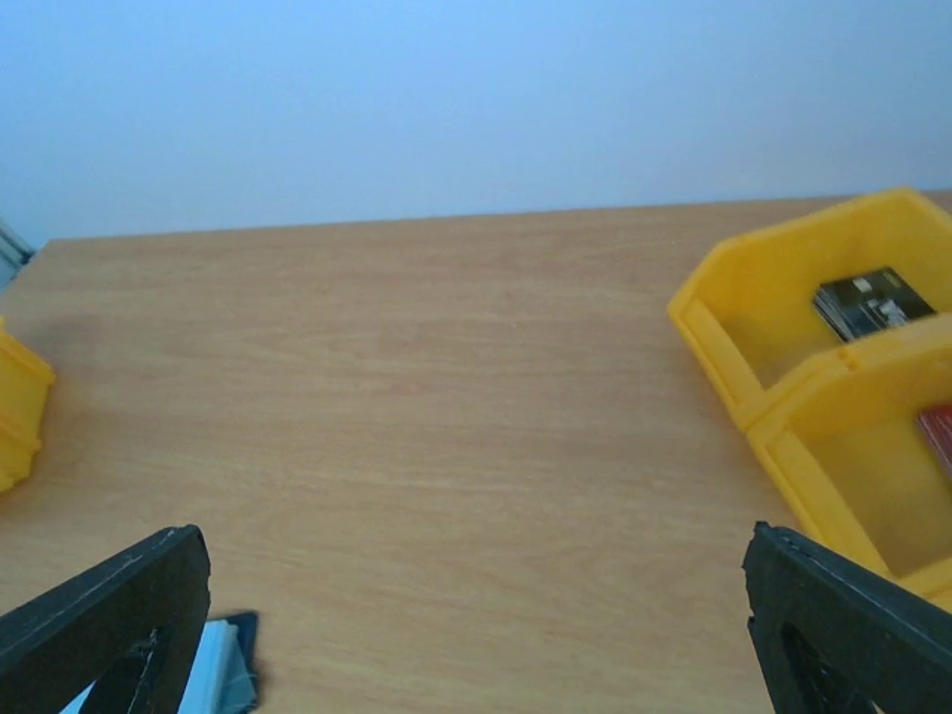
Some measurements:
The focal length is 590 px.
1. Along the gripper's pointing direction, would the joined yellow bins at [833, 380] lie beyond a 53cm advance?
no
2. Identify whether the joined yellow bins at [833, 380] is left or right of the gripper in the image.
right
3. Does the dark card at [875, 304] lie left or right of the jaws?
right
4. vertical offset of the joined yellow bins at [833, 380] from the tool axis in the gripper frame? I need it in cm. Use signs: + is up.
-8.5
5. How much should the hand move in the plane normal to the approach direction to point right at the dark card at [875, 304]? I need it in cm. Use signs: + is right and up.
29.0, -8.0
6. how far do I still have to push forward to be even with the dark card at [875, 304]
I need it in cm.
32.7
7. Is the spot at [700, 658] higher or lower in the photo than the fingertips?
lower
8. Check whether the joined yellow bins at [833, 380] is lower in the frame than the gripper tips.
no
